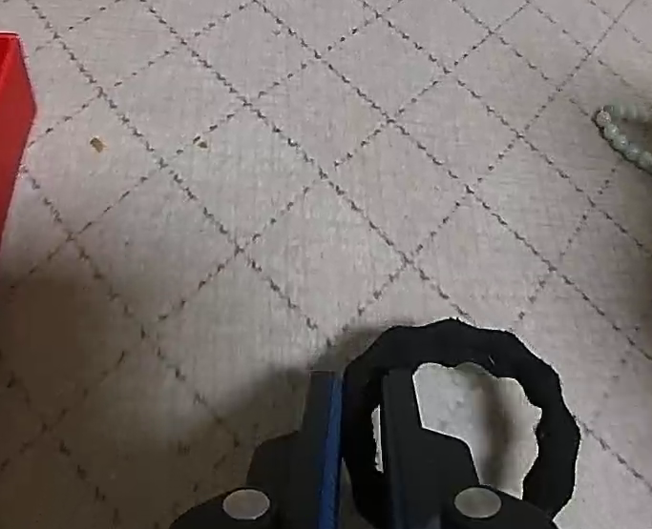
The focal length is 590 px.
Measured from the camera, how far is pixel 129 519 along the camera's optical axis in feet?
0.389

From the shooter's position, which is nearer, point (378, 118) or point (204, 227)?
point (204, 227)

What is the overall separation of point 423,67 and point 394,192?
0.182 ft

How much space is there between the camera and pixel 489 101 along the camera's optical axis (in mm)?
193

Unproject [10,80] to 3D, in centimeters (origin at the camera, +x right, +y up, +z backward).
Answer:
(-8.5, 4.8, -13.5)

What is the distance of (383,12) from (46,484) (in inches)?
7.46

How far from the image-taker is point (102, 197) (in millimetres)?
154

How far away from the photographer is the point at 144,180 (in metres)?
0.159

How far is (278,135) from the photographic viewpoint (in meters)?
0.172

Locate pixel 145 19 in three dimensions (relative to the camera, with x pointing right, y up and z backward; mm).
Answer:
(-64, 84, -186)

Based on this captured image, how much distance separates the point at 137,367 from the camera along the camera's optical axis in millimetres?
135

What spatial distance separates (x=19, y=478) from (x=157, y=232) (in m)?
0.073

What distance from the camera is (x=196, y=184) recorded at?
16.0 centimetres

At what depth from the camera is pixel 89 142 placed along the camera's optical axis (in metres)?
0.161

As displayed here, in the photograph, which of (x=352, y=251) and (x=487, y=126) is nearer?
(x=352, y=251)

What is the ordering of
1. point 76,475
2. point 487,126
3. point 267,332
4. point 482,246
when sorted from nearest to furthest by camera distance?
point 76,475 → point 267,332 → point 482,246 → point 487,126

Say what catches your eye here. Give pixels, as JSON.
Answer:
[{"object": "black hair tie", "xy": [552, 408]}]

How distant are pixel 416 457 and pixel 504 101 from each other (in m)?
0.143
